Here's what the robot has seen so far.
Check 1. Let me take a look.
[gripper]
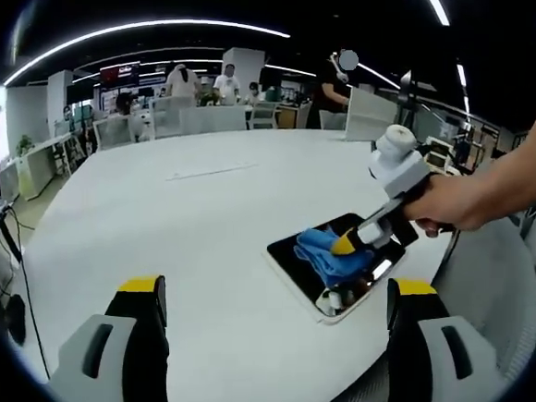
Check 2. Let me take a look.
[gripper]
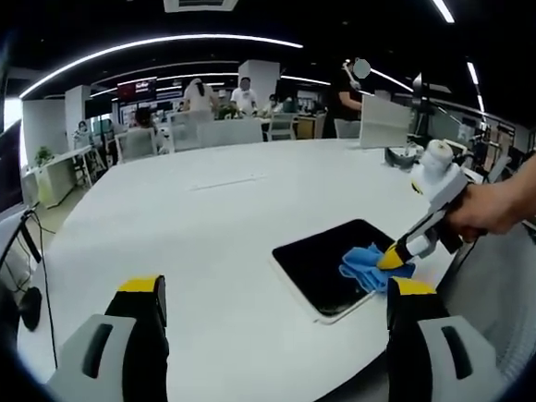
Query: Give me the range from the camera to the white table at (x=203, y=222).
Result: approx. 43.9 centimetres
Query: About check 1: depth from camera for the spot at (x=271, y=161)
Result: approx. 73.0 centimetres
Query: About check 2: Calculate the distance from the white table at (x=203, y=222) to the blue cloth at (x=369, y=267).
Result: approx. 36.1 centimetres
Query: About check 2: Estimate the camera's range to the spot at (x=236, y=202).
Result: approx. 52.6 centimetres
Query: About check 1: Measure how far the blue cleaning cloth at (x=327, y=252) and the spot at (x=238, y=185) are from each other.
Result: approx. 32.6 centimetres
